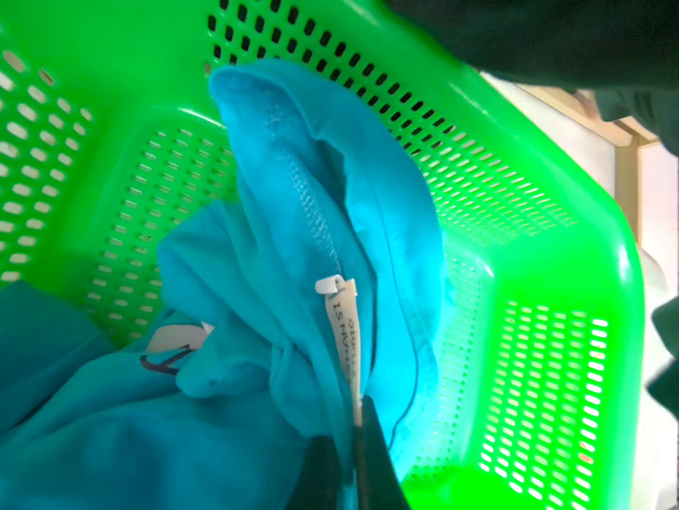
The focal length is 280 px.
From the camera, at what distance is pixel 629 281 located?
198mm

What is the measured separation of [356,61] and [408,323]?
0.107 metres

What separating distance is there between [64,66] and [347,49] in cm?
11.2

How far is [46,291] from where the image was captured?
0.131m

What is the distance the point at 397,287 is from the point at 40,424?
0.123 metres

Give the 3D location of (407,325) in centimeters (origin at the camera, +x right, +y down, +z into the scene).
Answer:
(2.4, 2.3, 10.1)

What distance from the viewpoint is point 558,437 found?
0.682 ft

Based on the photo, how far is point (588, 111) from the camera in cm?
33.9

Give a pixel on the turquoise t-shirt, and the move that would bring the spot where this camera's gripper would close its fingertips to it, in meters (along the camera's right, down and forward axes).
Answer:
(307, 198), offset (-0.011, -0.067, 0.000)

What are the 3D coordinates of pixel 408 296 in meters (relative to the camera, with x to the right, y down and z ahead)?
(0.026, 0.014, 0.105)

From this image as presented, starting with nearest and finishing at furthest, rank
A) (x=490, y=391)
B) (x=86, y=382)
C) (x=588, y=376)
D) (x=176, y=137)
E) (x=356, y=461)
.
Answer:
(x=356, y=461), (x=86, y=382), (x=176, y=137), (x=588, y=376), (x=490, y=391)

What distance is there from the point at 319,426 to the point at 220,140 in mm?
156

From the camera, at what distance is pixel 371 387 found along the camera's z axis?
0.299ft

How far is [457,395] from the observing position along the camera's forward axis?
0.246m

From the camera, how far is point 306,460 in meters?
0.067

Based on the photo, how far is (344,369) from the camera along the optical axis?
0.085m

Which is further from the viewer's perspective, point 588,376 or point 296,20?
point 588,376

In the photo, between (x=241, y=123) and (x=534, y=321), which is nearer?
(x=241, y=123)
